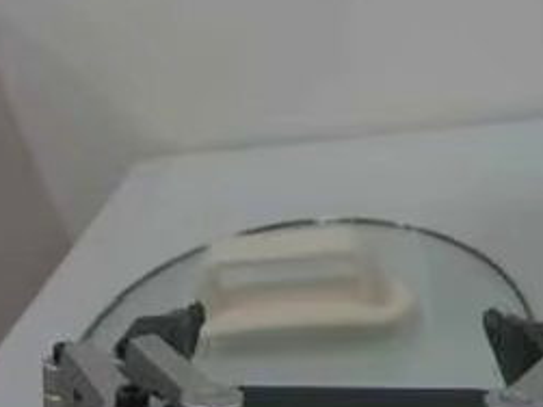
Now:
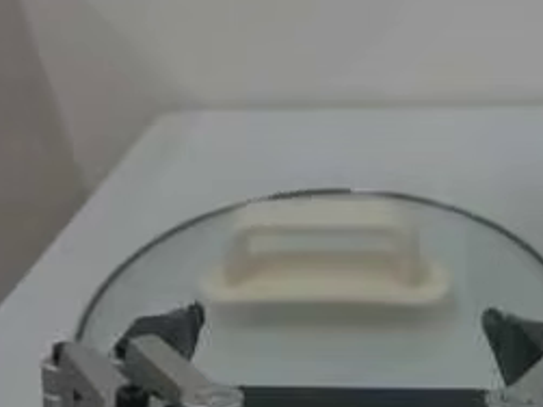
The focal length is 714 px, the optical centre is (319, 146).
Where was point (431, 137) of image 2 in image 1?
[396, 163]
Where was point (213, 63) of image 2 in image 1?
[183, 109]
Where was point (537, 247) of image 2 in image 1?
[497, 259]
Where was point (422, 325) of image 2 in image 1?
[391, 342]
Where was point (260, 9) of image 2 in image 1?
[224, 54]
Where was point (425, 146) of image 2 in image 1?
[390, 171]
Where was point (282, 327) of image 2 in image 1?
[259, 356]
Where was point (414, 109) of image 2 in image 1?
[379, 137]
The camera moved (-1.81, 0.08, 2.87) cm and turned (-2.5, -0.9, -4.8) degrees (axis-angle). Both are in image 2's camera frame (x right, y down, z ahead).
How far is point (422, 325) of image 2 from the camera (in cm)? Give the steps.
Match in image 1: (391, 342)
Lens distortion: small
Without the rotation = (391, 342) rotated by (2.5, 0.9, 4.8) degrees = (386, 315)
Shift in x = 386 - 422 = -36 px
Pixels from centre = 386 - 319 = 67 px
Depth = (focal length * move right - pixels from centre * move ahead) / shift = (714 * (-1.81) - 67 * 2.87) / (-36) = (-1292.34 - 192.29) / (-36) = -1484.63 / (-36) = 41.2 cm
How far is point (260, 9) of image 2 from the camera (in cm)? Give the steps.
Match in image 1: (224, 54)
Lens distortion: small
Without the rotation = (224, 54) rotated by (2.5, 0.9, 4.8) degrees = (244, 15)
Shift in x = 244 - 260 = -16 px
Pixels from centre = 244 - 319 = -75 px
Depth = (focal length * move right - pixels from centre * move ahead) / shift = (714 * (-1.81) - (-75) * 2.87) / (-16) = (-1292.34 - (-215.25)) / (-16) = -1077.09 / (-16) = 67.3 cm
